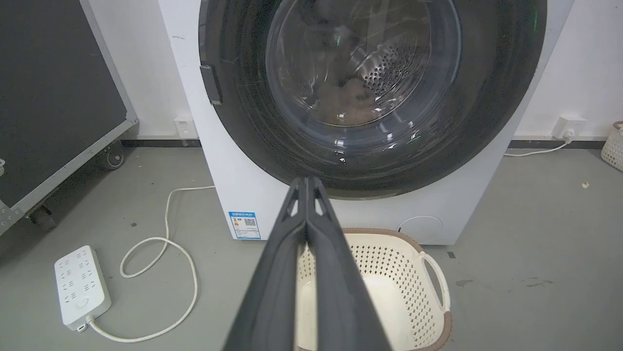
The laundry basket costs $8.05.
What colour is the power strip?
The power strip is white.

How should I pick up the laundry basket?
Lift it by its handles and keep it level so nothing falls out.

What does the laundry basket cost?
It costs $8.05.

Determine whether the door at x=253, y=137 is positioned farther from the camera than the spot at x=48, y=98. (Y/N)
N

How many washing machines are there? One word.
One

